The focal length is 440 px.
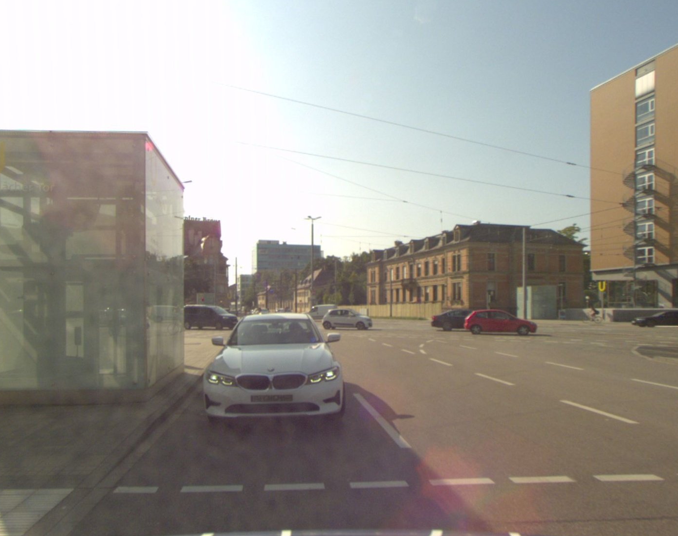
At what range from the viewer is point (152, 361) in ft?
22.8

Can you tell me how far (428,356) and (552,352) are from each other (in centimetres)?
534

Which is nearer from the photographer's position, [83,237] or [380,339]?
[83,237]

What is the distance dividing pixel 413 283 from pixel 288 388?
76.6m

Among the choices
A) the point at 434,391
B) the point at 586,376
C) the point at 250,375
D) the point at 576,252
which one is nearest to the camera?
the point at 250,375

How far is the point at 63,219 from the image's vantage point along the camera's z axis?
6.28 metres

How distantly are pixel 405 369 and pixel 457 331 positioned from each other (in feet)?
54.6

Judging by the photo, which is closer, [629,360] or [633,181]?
[629,360]

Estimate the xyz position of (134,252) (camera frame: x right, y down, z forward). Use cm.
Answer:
(-312, -23, 642)

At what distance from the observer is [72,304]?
6195 mm

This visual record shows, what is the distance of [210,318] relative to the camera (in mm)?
32434

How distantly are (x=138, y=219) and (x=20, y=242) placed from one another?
176cm

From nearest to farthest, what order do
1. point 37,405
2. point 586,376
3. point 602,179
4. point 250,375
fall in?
point 250,375 < point 37,405 < point 586,376 < point 602,179

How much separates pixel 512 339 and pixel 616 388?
1438cm

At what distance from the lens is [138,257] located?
6.46 meters

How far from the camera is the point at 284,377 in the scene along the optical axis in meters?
5.82

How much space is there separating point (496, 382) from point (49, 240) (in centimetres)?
879

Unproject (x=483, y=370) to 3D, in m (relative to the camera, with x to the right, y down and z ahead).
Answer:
(3.52, 2.62, 11.53)

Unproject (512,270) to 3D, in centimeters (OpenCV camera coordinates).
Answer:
(2427, 75, 6817)

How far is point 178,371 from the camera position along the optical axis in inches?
414

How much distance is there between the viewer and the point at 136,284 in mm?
6387

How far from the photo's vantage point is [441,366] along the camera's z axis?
12.1 m

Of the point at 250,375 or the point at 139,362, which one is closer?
the point at 250,375
